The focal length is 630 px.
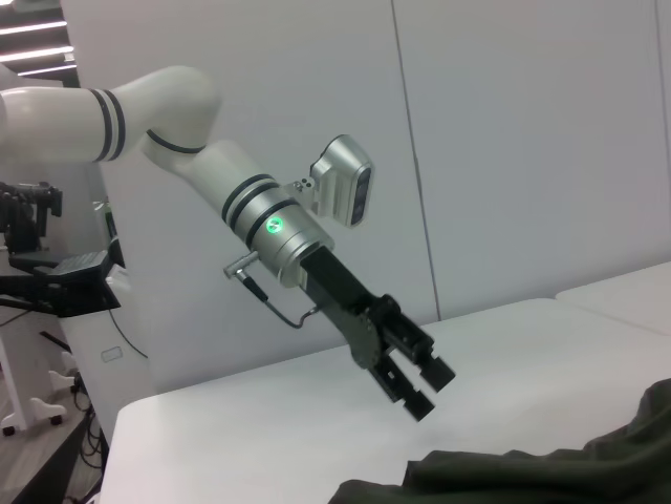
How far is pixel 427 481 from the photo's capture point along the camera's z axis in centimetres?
43.5

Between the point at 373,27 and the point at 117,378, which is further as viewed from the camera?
the point at 117,378

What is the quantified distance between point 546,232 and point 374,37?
0.36 m

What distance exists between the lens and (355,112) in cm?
81.6

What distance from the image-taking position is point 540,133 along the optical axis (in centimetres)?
88.5

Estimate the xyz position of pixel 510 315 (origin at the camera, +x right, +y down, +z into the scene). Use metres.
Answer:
(0.223, 0.081, 0.845)

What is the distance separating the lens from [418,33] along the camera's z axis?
2.688 feet

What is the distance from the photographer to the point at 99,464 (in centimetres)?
188.9

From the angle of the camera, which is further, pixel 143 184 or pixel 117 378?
pixel 117 378

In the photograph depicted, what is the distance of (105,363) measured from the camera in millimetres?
1623

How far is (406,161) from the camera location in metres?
0.84

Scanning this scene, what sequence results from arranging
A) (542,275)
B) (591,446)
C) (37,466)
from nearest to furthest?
(591,446) < (542,275) < (37,466)

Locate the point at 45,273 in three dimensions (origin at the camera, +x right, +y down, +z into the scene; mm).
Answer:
(-755, 49, 1633)

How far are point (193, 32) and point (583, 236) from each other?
23.70 inches

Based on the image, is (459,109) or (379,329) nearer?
(379,329)

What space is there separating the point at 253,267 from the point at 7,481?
7.084ft

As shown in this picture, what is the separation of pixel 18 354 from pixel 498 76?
9.104 ft

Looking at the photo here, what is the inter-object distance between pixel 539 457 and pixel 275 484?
0.692ft

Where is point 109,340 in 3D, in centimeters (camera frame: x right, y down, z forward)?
(-58.4, 21.7, 160.8)

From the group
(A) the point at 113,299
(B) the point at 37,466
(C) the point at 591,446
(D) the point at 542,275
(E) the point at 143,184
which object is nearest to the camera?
(C) the point at 591,446

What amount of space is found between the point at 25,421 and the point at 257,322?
2506 millimetres

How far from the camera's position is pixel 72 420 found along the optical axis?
115.08 inches

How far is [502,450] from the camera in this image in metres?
0.51
